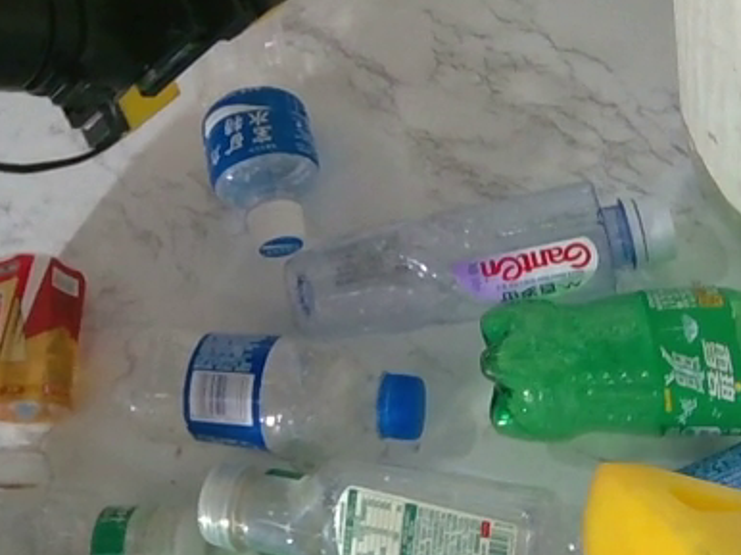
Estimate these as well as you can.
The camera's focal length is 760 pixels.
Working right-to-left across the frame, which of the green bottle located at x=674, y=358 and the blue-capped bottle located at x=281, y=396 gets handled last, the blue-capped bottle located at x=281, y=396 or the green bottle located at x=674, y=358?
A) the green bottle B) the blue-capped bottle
B)
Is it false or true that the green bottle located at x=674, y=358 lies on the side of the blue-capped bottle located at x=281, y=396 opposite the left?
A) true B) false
A)
